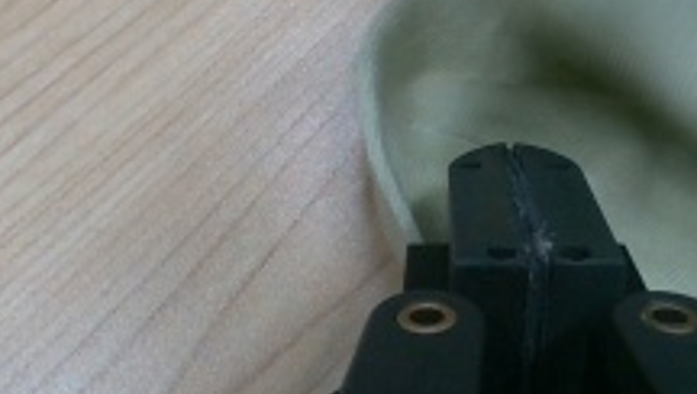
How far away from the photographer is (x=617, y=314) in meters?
0.07

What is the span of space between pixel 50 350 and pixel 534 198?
73mm

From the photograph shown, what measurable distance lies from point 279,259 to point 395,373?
5.3cm

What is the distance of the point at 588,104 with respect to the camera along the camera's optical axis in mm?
106

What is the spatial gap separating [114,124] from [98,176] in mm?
10

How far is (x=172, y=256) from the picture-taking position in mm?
114

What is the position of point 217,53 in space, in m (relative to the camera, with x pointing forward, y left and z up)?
(0.132, 0.023, 0.027)

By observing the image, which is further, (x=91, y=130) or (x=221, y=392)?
(x=91, y=130)

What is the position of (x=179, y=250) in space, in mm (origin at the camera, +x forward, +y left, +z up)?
(114, 26, -8)

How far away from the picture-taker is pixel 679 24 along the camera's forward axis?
8.5cm

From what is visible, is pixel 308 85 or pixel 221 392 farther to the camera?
pixel 308 85

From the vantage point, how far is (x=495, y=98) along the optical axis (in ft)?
0.35

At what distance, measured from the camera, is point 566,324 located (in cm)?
7.1

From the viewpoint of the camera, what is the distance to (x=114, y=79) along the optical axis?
0.428ft

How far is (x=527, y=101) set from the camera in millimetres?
108

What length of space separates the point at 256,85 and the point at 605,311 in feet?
0.26

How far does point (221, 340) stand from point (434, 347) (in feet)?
0.16

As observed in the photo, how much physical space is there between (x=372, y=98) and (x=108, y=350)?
5.3 centimetres

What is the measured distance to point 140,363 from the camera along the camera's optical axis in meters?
0.11

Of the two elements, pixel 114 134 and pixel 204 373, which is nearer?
pixel 204 373

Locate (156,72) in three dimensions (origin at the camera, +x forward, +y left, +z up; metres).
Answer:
(0.131, 0.034, 0.022)
